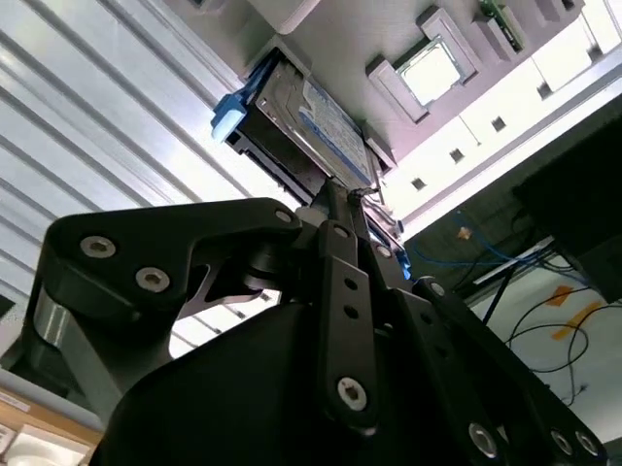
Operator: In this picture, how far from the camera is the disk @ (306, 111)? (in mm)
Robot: Roughly 204 mm.
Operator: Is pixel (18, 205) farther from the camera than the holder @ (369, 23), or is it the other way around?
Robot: Pixel (18, 205).
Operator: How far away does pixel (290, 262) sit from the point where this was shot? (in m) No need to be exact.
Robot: Roughly 0.11 m.
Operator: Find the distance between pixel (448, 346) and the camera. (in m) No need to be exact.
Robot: Roughly 0.09 m.
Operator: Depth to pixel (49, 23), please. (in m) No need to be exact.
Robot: Roughly 0.28 m.
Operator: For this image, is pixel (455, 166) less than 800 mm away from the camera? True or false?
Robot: True.
